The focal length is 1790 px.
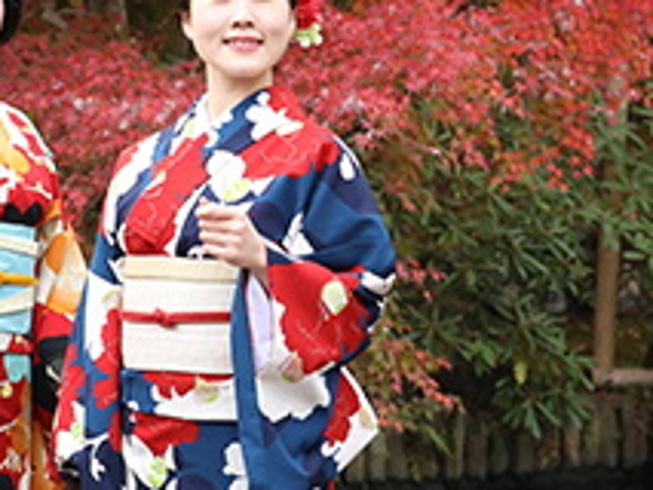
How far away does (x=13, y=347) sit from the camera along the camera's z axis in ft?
12.0

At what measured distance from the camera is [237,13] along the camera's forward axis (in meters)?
3.43

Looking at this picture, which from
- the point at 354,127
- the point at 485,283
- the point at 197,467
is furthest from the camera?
the point at 485,283

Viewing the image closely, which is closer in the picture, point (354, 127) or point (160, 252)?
point (160, 252)

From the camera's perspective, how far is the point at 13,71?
24.7 ft

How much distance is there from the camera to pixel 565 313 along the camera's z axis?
12942 mm

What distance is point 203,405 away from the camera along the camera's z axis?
3.36 meters

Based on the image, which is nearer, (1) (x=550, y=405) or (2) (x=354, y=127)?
(2) (x=354, y=127)

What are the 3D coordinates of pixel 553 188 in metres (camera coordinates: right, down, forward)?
(1.20, -0.30, 9.53)

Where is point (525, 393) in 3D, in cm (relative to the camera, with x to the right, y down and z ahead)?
(119, 89, 1082)

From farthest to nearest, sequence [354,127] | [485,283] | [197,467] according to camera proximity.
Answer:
[485,283] > [354,127] > [197,467]

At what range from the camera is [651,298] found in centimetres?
1305

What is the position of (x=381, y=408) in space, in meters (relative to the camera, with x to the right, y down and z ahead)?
(0.26, 0.77, 8.42)

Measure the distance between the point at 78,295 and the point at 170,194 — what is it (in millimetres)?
473

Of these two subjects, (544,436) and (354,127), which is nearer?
(354,127)

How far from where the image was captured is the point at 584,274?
11.5 metres

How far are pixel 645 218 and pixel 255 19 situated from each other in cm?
774

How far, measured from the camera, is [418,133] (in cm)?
745

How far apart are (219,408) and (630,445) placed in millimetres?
8584

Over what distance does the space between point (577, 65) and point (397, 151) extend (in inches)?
32.9

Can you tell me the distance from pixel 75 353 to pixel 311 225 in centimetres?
55

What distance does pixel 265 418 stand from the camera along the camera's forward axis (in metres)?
3.33

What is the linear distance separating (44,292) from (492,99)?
3.56 metres
